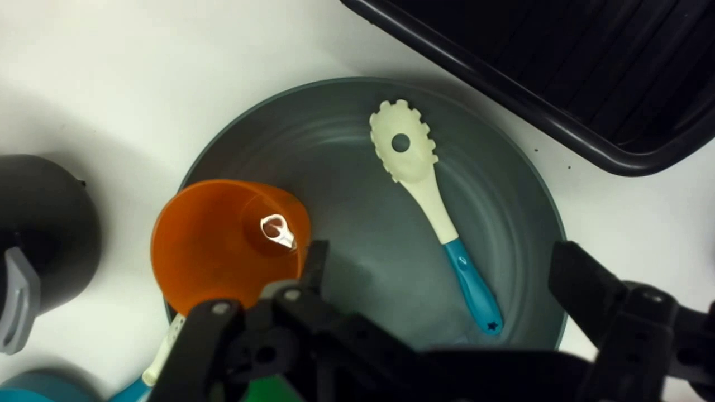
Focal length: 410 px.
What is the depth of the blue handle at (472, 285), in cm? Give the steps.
Real size ~ 7.0 cm
Opposite edges: (449, 242), (497, 333)
Size in the image = sqrt((497 - 449)**2 + (333 - 242)**2) = 103 px
Distance = focal length * real size / size in the image = 410 * 7.0 / 103 = 27.9 cm
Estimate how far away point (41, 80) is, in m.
0.286
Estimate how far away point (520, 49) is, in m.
0.252
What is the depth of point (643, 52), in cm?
24.6
